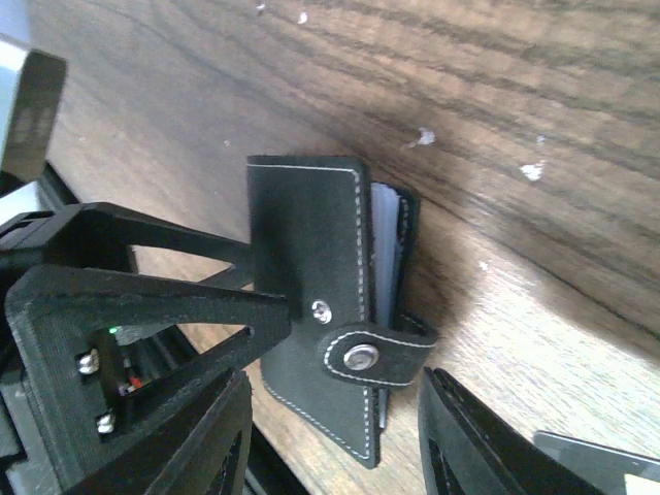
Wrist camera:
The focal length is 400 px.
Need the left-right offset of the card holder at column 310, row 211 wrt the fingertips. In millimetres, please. left 8
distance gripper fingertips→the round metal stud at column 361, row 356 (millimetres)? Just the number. 22
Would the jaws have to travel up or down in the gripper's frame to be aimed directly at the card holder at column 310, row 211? up
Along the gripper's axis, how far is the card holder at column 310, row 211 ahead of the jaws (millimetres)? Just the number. 51
